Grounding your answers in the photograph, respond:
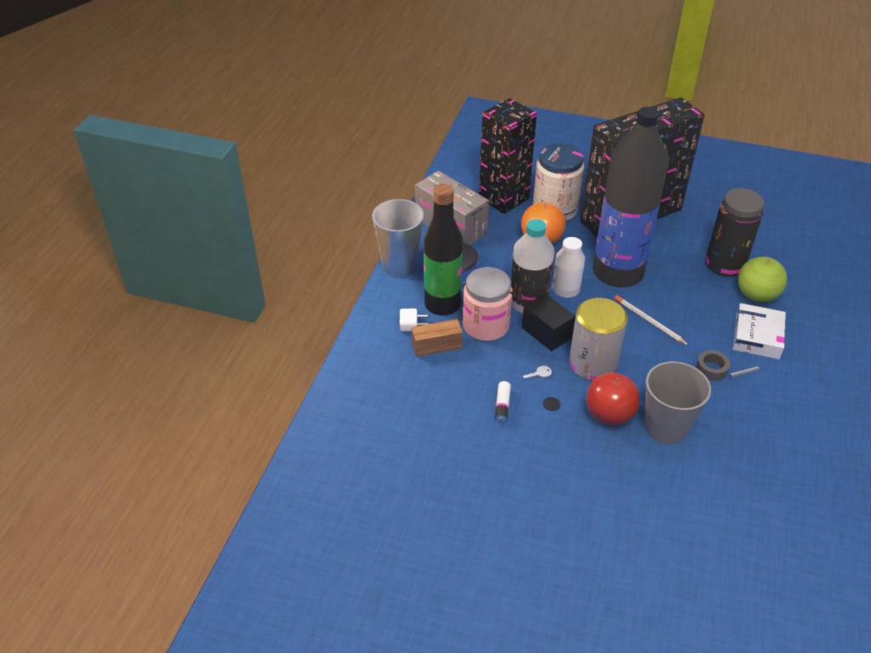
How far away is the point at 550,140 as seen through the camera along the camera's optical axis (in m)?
1.83

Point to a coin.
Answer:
(551, 404)

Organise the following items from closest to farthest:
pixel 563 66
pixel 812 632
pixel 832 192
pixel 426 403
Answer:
pixel 812 632, pixel 426 403, pixel 832 192, pixel 563 66

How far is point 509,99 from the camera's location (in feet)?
5.23

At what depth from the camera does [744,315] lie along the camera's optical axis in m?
1.45

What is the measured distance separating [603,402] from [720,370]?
219 millimetres

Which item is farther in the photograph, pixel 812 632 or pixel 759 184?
pixel 759 184

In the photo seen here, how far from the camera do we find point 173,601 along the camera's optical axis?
6.829 ft

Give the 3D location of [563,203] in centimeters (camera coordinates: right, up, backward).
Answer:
(22.7, 21.8, -161.6)

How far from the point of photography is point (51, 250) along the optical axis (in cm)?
294.5

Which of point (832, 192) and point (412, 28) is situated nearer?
point (832, 192)

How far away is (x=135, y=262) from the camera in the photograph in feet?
8.79

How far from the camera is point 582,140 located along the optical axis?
1835 mm

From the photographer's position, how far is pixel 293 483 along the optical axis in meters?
1.25

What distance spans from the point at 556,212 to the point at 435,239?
0.940ft

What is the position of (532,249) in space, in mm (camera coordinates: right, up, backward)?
(148, 118, -1402)

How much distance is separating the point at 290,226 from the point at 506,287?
1.77 metres

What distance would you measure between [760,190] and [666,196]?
0.730ft

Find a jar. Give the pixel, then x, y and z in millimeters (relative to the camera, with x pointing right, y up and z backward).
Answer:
[734, 231], at (484, 153, -1475)
